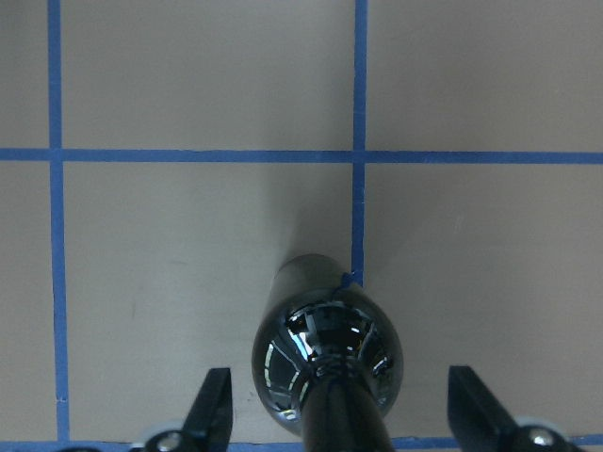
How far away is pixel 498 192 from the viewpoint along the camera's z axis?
1.168 feet

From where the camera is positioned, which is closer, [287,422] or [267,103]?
[287,422]

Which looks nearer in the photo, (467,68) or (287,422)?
(287,422)

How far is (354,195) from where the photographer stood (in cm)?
35.2

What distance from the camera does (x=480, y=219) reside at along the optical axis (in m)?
0.36

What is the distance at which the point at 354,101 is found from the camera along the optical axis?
34.7 cm

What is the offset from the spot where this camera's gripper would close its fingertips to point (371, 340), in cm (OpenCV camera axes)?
(1.7, -0.8, 3.1)

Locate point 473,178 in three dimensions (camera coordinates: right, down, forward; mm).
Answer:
(136, -38, 354)

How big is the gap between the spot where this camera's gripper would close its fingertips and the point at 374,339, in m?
0.04

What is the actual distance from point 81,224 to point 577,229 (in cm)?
40.3

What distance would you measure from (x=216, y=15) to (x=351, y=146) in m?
0.15

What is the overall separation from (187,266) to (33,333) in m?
0.14

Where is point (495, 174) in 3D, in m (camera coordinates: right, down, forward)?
(0.154, -0.041, 0.355)

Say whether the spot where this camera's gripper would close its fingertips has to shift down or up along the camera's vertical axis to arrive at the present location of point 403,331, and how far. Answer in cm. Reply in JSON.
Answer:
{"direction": "down", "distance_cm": 3.0}

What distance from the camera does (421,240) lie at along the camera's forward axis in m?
0.36

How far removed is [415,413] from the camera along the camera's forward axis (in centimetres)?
36.5

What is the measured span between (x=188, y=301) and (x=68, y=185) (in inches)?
5.22

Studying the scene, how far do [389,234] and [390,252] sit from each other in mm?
15

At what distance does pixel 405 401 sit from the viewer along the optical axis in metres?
0.36

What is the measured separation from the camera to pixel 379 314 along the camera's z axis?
20.3 cm

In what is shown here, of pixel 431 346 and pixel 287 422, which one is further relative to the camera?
pixel 431 346

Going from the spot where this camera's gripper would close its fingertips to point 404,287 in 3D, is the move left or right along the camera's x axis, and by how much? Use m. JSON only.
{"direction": "right", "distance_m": 0.069}

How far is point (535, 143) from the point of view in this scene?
0.35m

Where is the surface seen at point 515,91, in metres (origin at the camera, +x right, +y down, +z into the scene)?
(0.169, -0.108, 0.351)

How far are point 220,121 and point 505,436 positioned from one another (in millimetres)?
295
